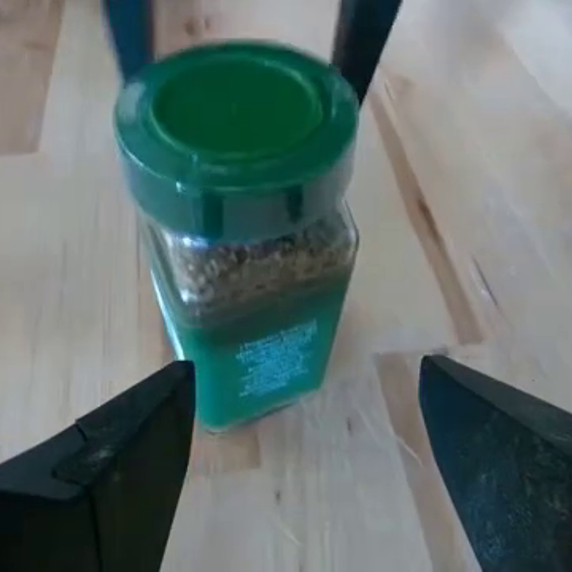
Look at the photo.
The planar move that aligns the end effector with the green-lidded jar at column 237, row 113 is 1.3 cm to the left and 5.4 cm up.
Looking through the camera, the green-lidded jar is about 9.3 cm away.
